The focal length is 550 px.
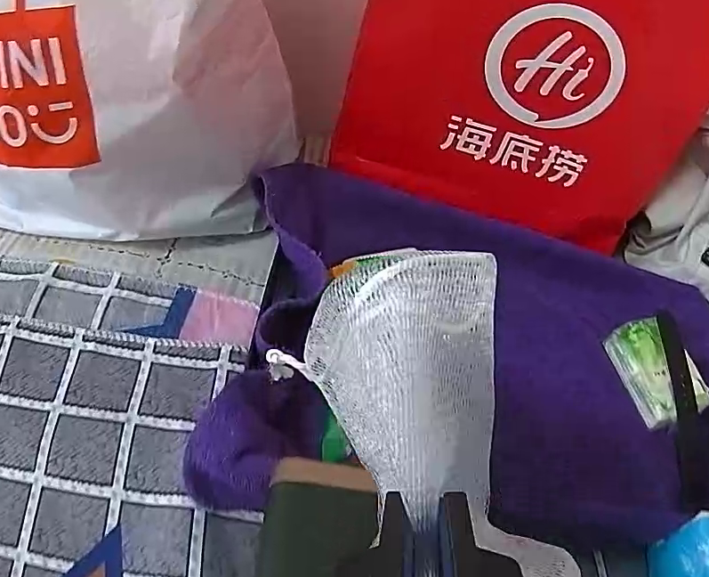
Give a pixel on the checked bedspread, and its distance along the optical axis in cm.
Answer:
(4,410), 24.0 cm

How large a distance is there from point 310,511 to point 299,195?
0.200m

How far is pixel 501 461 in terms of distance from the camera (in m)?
0.280

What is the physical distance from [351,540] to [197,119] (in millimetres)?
206

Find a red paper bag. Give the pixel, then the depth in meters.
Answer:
(538, 45), 0.283 meters

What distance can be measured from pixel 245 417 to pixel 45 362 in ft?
0.430

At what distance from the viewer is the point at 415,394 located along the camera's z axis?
0.377 feet

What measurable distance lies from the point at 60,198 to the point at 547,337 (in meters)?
0.320

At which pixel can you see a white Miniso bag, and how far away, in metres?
(93, 19), 0.194 metres

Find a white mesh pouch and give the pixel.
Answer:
[409,366]

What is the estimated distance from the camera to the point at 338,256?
0.351m

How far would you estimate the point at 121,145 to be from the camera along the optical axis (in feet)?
0.816

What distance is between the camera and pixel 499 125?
0.325 meters

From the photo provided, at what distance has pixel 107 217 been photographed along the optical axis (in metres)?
0.298

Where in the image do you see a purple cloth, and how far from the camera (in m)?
(556, 375), 0.333 m

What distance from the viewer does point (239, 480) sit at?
213mm

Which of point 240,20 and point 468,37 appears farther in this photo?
point 468,37

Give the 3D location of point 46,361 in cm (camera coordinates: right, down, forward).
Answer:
(-16.9, 3.3, 26.4)

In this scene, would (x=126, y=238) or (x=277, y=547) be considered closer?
(x=277, y=547)

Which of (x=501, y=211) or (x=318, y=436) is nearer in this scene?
(x=318, y=436)

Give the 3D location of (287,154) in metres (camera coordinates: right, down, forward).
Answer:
(-0.045, -0.088, 0.350)

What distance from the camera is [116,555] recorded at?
209 millimetres
